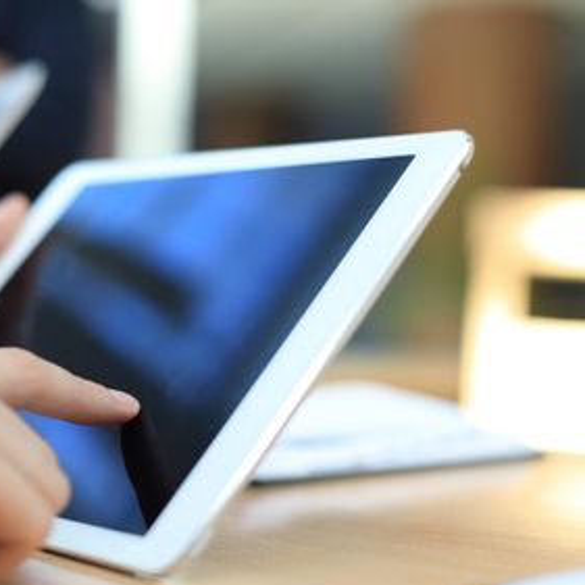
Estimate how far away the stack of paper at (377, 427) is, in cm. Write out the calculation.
Edge pixels: (251, 480), (536, 451)
True size ≈ 11.4 cm
Size in the image = √((536 − 251)² + (480 − 451)²) = 286 px
Focal length ≈ 2290 px
Distance = focal length × true size / size in the image = 2290 × 11.4 / 286 = 91.3 cm
